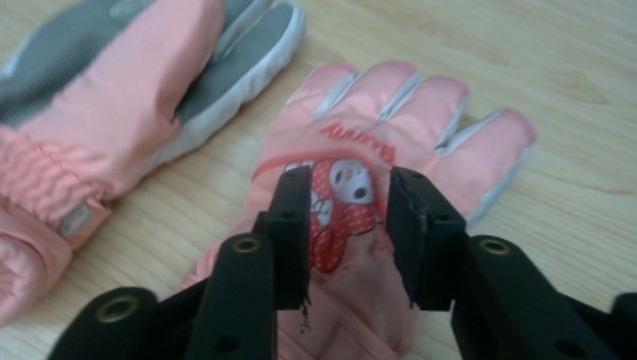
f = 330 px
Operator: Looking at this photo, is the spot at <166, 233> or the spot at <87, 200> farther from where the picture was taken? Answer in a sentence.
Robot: That would be the spot at <166, 233>.
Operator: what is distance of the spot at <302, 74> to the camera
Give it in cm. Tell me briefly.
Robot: Estimated at 19.5cm.
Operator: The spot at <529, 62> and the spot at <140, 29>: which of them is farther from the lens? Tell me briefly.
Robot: The spot at <529, 62>.
